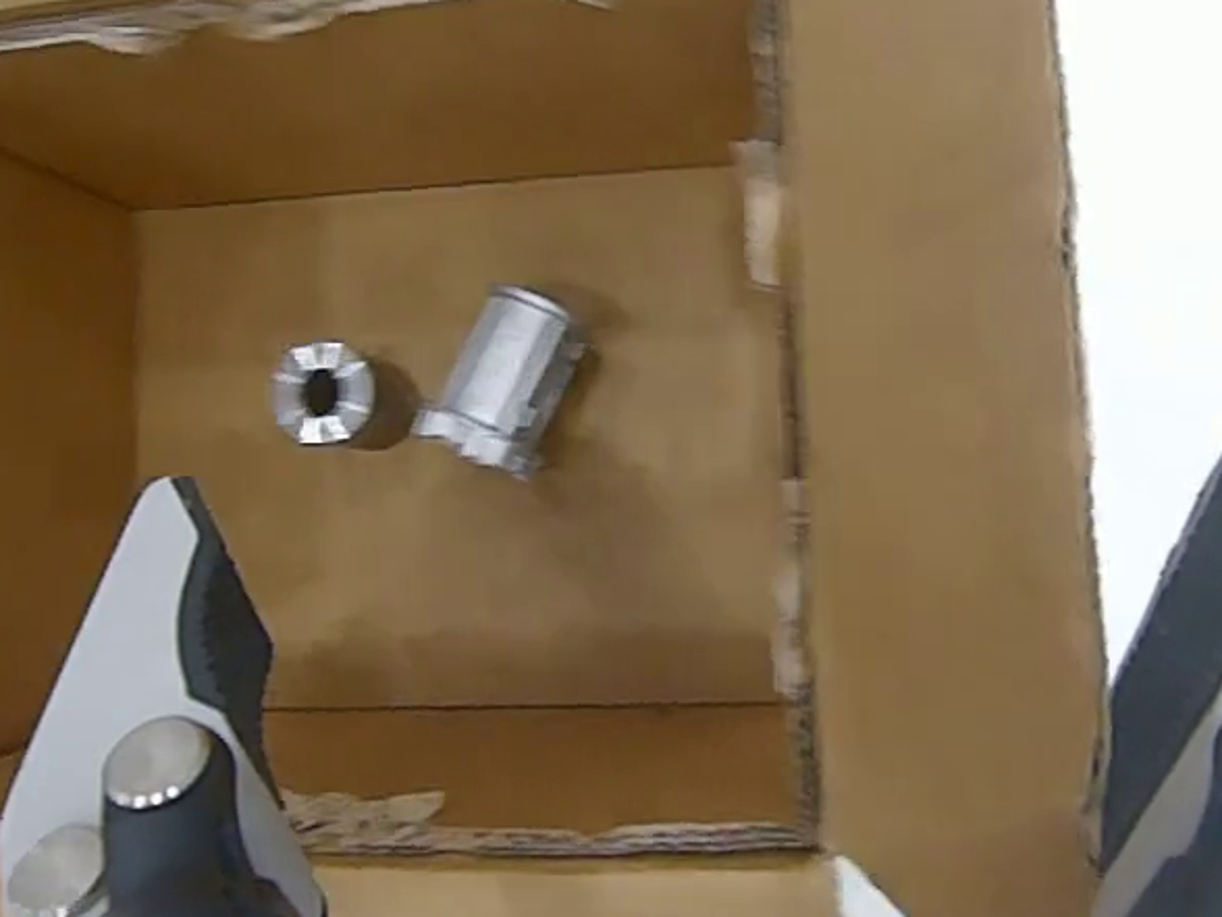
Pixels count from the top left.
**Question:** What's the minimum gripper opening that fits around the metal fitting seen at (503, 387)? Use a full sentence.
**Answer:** The true width of the metal fitting seen at (503, 387) is 3.9 centimeters.

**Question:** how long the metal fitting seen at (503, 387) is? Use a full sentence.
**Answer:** The actual length of the metal fitting seen at (503, 387) is close to 6.5 centimeters.

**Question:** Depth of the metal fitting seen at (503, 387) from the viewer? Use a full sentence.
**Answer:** The metal fitting seen at (503, 387) sits 36.5 centimeters from the camera.

